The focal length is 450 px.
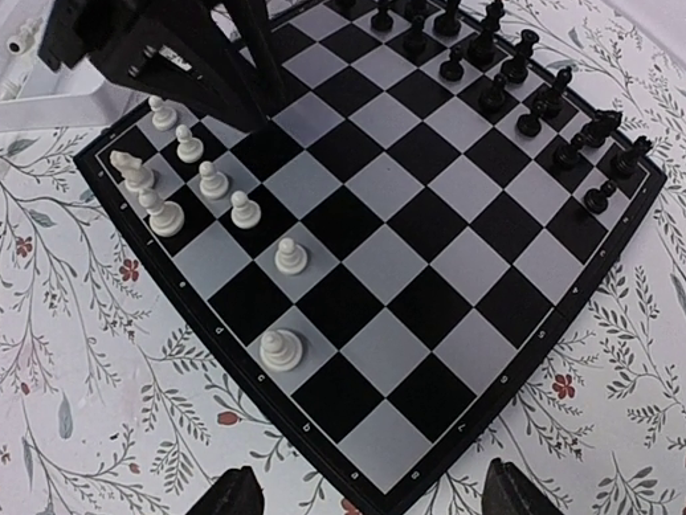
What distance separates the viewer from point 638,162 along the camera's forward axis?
25.2 centimetres

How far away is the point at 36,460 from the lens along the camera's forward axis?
20.1 cm

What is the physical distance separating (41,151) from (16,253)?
79 mm

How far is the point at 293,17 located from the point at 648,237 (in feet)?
0.95

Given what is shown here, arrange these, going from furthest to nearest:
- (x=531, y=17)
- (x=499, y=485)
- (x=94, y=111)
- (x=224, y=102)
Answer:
(x=531, y=17)
(x=94, y=111)
(x=224, y=102)
(x=499, y=485)

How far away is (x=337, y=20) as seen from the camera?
290 millimetres

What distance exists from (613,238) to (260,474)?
23.5 cm

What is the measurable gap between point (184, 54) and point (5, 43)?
0.30 metres

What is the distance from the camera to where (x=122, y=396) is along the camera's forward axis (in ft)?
0.71

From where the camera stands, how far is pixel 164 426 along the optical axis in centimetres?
21.2

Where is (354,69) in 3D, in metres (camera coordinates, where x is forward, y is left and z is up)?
(0.271, -0.006, 0.120)

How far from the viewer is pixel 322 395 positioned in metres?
0.20

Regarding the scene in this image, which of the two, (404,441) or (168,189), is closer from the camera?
(404,441)

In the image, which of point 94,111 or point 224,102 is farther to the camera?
point 94,111

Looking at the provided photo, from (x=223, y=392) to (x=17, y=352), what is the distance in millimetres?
138

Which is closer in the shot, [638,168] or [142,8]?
[142,8]

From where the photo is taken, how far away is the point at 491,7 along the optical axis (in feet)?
0.80

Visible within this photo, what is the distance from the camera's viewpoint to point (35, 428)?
0.682 feet

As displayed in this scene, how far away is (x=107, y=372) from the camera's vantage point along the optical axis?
221 mm

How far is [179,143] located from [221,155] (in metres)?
0.03

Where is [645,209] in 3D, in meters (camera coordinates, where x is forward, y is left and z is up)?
(0.240, -0.191, 0.030)

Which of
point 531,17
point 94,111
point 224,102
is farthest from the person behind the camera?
point 531,17

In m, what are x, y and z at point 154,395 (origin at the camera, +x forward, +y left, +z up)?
(0.218, 0.100, -0.072)
